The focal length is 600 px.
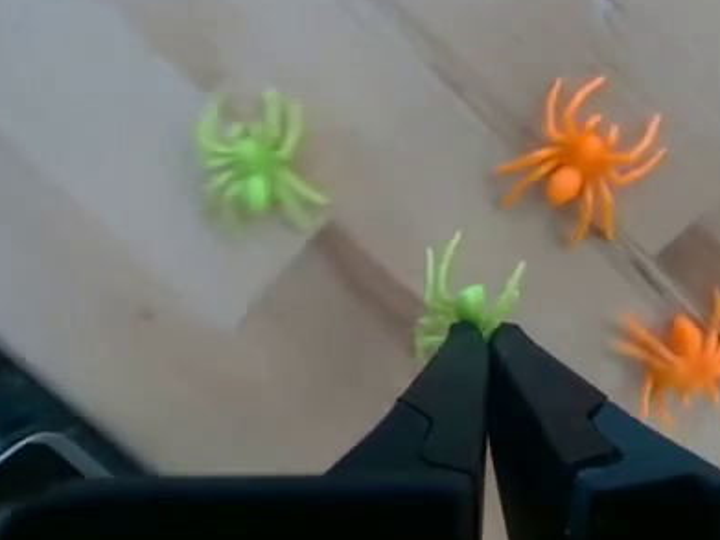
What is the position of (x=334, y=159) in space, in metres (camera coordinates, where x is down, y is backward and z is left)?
(-0.024, -0.130, 0.005)

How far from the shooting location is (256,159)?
0.134m

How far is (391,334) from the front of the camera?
14.0cm

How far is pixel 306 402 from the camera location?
0.153m

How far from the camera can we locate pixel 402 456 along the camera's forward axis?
6.1 cm

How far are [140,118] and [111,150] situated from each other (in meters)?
0.011

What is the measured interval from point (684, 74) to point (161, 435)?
0.502 ft

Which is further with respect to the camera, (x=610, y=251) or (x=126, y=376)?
(x=126, y=376)

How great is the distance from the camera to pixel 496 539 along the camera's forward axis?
151 mm

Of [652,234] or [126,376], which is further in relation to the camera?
[126,376]

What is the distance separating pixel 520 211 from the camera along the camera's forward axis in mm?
123

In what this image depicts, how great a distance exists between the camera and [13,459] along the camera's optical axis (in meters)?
0.158

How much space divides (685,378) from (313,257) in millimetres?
87

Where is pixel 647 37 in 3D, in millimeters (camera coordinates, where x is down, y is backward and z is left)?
(-44, -106, -55)

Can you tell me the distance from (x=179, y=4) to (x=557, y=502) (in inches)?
4.66

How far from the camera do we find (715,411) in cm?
12.7

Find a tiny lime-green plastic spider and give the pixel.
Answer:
(463, 305)

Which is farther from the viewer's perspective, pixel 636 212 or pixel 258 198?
pixel 258 198
